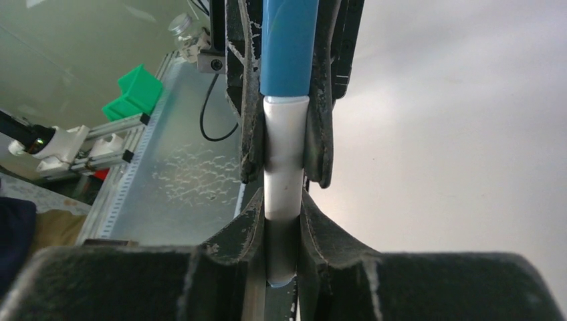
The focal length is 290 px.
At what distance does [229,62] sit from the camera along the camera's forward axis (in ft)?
0.447

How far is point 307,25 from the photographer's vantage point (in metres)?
0.079

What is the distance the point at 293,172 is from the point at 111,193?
74.9cm

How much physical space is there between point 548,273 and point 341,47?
1.053 feet

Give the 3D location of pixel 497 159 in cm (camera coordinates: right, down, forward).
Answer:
(26.3, -0.1, 35.5)

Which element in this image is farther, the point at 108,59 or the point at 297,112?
the point at 108,59

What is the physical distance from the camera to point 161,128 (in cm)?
75.2

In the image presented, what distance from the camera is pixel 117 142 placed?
80.5 cm

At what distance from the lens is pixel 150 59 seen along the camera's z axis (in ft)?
6.230

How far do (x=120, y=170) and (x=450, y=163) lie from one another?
74.1 centimetres

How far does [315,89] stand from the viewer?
9.2 centimetres

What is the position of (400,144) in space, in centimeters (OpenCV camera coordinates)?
(16.9, -2.4, 42.5)

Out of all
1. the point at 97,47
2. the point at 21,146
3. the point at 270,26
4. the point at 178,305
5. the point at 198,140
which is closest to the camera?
the point at 178,305

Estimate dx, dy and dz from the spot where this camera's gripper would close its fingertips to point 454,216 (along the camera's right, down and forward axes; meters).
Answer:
(0.205, 0.050, 0.196)

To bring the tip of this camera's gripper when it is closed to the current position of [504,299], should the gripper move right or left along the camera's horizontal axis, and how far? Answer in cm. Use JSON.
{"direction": "right", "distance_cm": 2.6}

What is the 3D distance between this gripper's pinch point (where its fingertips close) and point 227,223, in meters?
0.368

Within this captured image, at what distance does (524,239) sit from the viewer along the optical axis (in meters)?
0.304

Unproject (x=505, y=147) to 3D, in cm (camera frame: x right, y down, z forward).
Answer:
(27.5, -1.6, 35.8)

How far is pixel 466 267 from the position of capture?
0.110ft

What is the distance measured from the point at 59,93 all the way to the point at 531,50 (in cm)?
224.1

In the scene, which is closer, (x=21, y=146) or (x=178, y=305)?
(x=178, y=305)

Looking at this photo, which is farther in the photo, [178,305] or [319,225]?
[319,225]

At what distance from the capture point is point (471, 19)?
1.588 ft

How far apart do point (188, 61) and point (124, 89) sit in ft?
0.718

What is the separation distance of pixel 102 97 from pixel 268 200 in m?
2.199

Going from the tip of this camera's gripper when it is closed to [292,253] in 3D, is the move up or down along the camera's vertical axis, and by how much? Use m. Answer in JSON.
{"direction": "down", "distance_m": 0.019}

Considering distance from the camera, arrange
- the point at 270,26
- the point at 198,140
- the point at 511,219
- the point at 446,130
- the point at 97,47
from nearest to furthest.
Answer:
the point at 270,26 → the point at 511,219 → the point at 446,130 → the point at 198,140 → the point at 97,47
